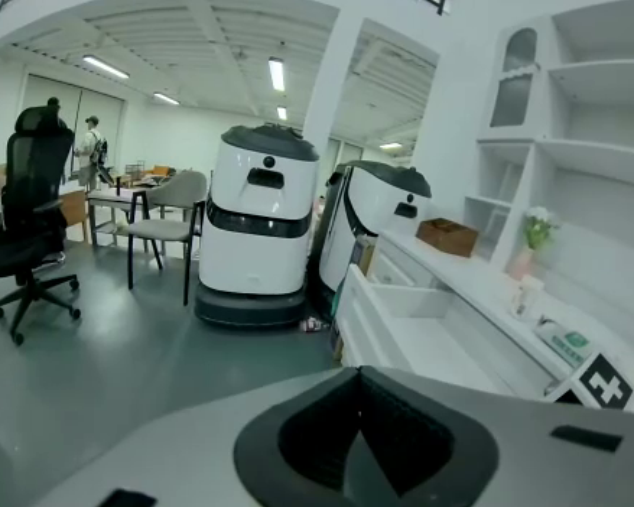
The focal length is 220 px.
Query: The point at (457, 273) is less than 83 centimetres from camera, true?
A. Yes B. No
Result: A.
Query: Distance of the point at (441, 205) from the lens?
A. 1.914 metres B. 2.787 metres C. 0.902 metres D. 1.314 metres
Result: D.
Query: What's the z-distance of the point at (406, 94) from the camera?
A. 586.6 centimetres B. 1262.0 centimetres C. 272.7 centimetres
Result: C.
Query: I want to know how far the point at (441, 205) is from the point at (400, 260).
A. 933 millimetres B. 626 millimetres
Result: A.
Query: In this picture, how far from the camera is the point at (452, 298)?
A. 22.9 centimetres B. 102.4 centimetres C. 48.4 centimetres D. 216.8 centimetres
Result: C.
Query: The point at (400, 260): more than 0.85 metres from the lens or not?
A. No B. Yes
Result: A.
